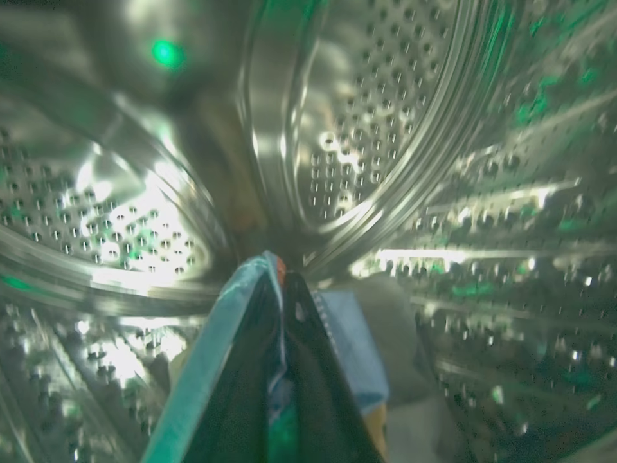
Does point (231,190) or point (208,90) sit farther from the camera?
point (231,190)
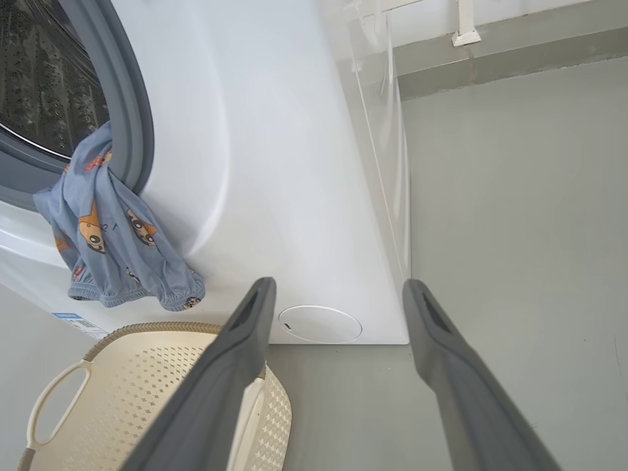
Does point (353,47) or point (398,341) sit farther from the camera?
point (398,341)
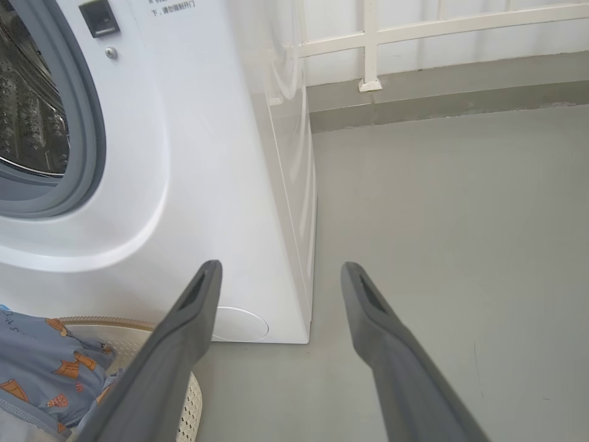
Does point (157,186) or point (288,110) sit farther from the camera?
point (288,110)
